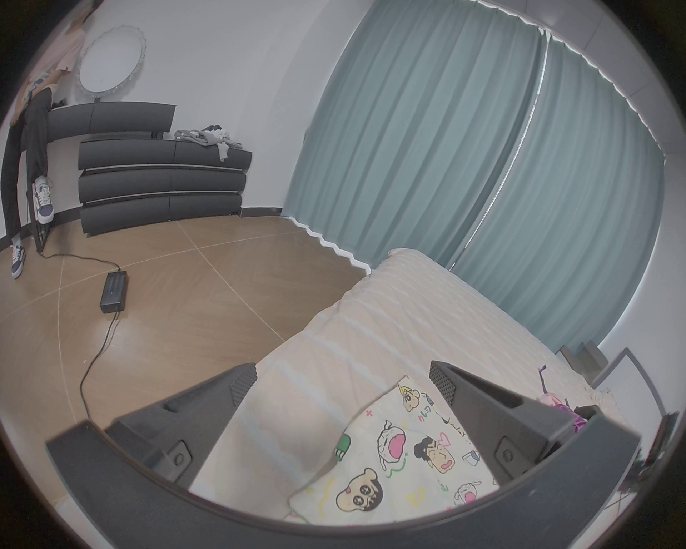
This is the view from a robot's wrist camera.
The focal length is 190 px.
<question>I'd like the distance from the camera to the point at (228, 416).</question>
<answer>6 cm</answer>
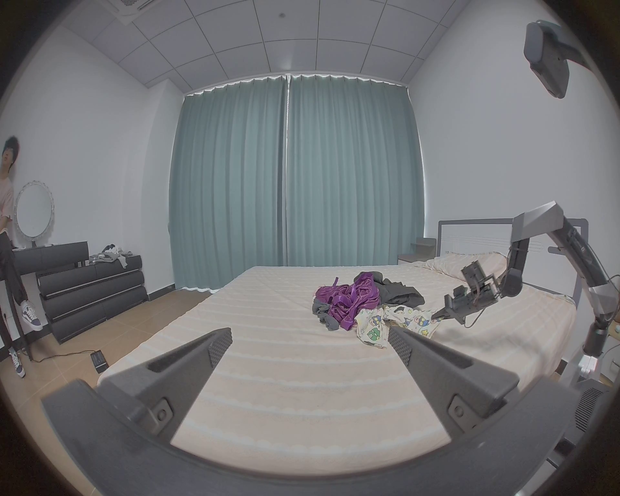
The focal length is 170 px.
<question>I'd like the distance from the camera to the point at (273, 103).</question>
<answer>166 cm</answer>
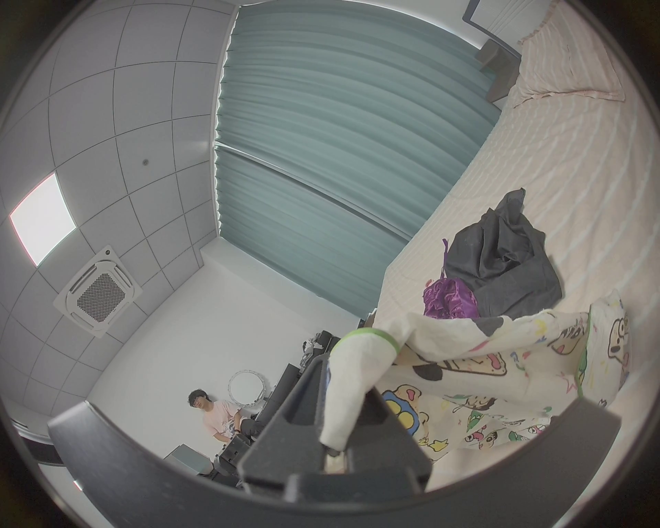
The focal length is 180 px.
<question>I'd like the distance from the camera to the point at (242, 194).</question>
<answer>210 cm</answer>
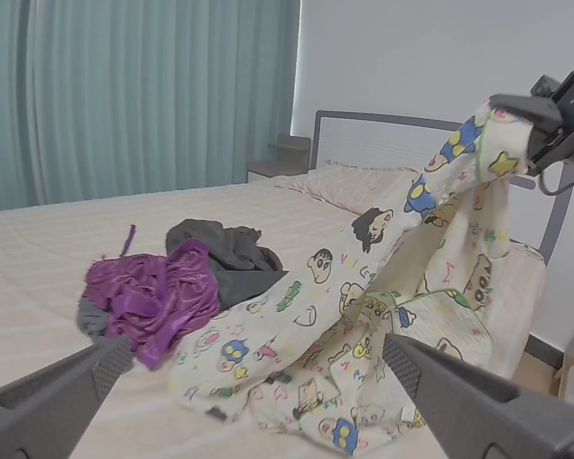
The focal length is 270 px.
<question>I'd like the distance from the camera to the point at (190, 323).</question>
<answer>42 cm</answer>
